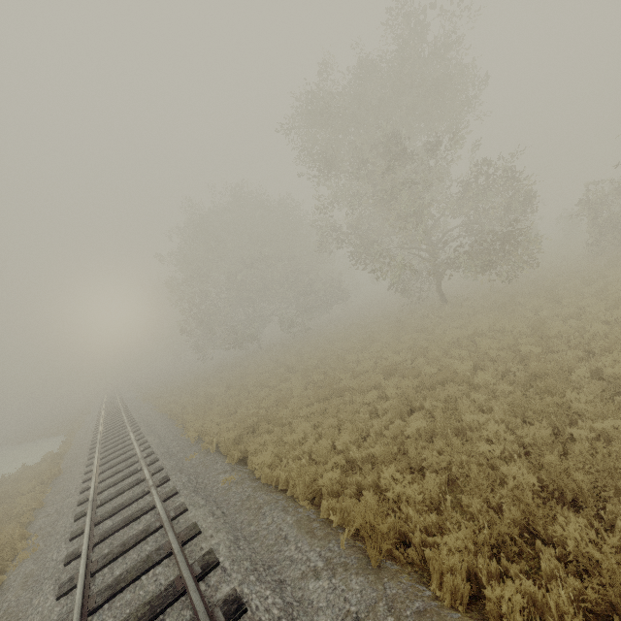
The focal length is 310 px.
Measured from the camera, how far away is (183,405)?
67.8 ft

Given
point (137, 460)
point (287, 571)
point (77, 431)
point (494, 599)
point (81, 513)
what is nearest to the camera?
point (494, 599)

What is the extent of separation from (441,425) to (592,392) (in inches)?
122

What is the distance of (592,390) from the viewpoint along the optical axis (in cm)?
647

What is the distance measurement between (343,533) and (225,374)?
23.8 meters

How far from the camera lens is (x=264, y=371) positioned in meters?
21.3

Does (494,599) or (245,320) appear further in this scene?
(245,320)

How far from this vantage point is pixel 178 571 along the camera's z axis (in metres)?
5.39

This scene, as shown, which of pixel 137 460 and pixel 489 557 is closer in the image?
pixel 489 557

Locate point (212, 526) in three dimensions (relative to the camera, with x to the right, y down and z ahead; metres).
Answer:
(-1.97, 4.37, 6.29)

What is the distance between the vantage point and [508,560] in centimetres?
423

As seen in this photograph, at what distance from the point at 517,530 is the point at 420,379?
5.83 metres

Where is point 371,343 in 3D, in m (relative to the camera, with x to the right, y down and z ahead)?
(3.56, 1.97, 18.23)

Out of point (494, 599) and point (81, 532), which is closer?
point (494, 599)

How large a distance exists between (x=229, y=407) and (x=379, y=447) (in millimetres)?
10695

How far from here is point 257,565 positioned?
16.3 ft

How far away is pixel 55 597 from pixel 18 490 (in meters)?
12.7

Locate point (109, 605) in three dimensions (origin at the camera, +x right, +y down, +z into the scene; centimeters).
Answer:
(-337, 494, 519)

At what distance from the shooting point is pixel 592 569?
348 centimetres

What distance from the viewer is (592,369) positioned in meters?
7.53

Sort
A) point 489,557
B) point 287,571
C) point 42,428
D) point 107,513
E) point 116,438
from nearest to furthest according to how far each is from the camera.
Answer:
point 489,557 < point 287,571 < point 107,513 < point 116,438 < point 42,428
